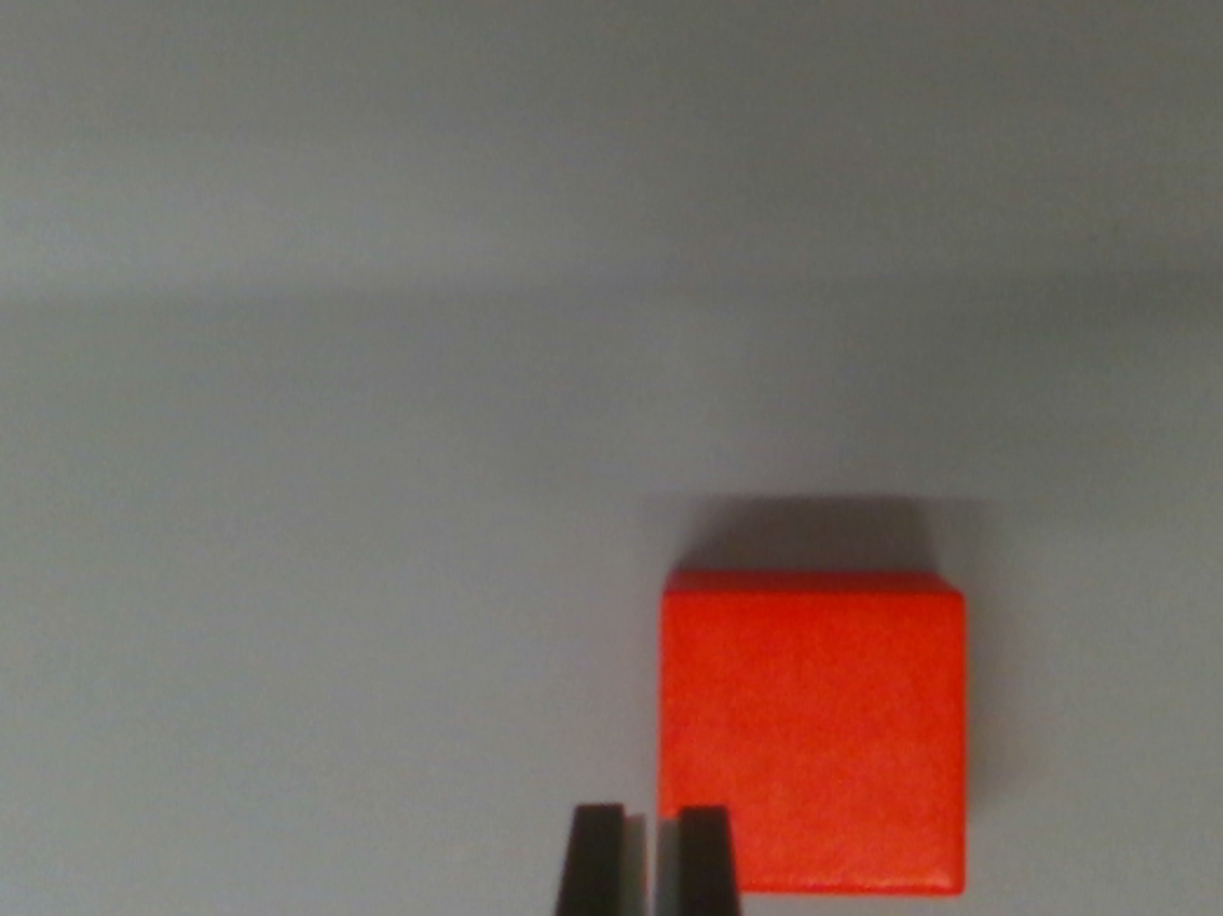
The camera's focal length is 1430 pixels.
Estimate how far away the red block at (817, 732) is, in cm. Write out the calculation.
Actual span: about 4.4 cm
Edge pixels: (662, 730), (964, 734)
Apparent span = sqrt((964 - 662)^2 + (734 - 730)^2) = 302 px
Depth = focal length * actual span / apparent span = 1430 * 4.4 / 302 = 20.8 cm
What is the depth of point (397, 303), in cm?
23.1
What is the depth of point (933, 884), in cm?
20.7
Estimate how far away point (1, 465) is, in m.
0.232
